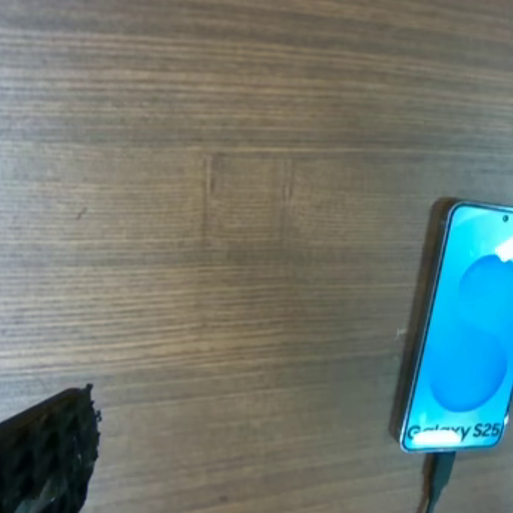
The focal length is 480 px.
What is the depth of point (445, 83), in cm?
24.1
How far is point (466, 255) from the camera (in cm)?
25.8
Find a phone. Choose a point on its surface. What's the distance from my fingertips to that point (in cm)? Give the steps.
Where the fingertips would meet: pixel (324, 418), depth ≈ 9.5 cm
Phone: pixel (495, 239), depth ≈ 26.1 cm
Forward = object depth − fingertip depth = 26.1 − 9.5 = 16.6 cm
Right of the fingertips ≈ 9.1 cm
Down from the fingertips ≈ -3.9 cm
Straight-line distance = √(forward² + right² + down²) = √(16.6² + 9.1² + (-3.9)²) = 19.3 cm
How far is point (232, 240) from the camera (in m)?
0.225
